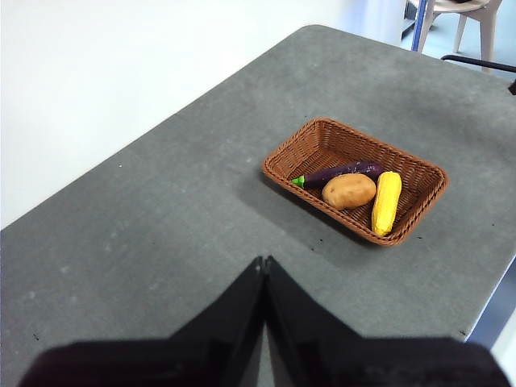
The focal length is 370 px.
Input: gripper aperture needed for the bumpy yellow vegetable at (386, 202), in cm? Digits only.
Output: 3.8
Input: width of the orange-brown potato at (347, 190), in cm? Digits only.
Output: 6.2
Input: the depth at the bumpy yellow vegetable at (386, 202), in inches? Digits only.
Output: 24.5
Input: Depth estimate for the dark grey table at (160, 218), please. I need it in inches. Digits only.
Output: 28.5
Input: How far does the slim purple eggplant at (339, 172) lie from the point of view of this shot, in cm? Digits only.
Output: 68.5
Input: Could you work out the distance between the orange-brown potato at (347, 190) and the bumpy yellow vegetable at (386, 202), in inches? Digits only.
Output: 2.6
